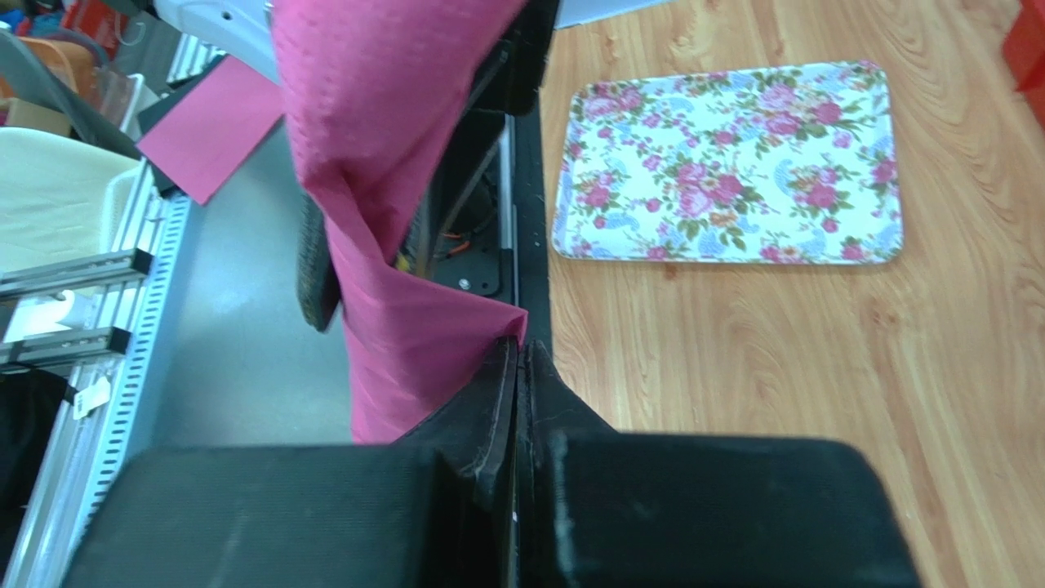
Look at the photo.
When the floral-print tray located at x=731, y=164 and the pink paper located at x=201, y=141 are compared by camera distance, the farther is the pink paper.
In real life, the floral-print tray located at x=731, y=164 is about 30.0 cm long.
